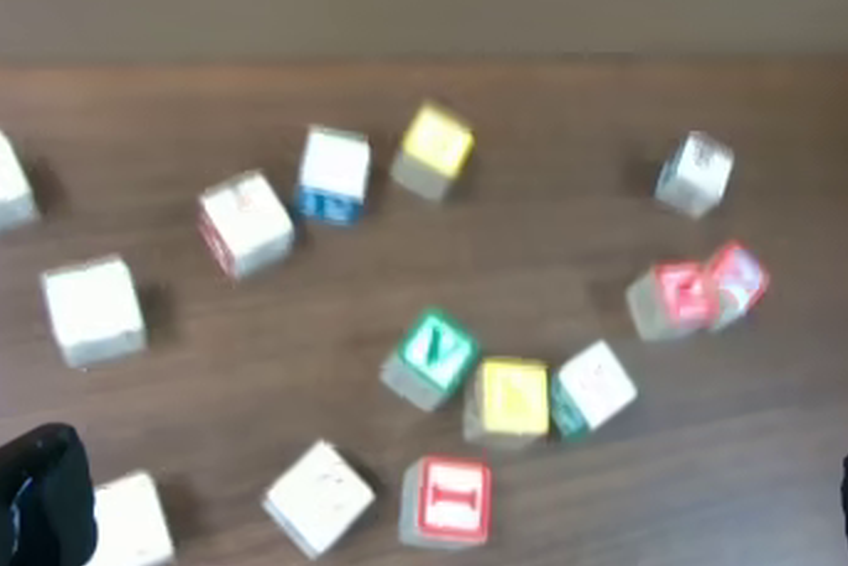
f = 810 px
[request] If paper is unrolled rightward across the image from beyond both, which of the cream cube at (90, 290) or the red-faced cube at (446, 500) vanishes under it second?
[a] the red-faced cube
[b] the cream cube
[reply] a
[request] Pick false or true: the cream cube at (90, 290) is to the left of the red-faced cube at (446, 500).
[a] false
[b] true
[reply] b
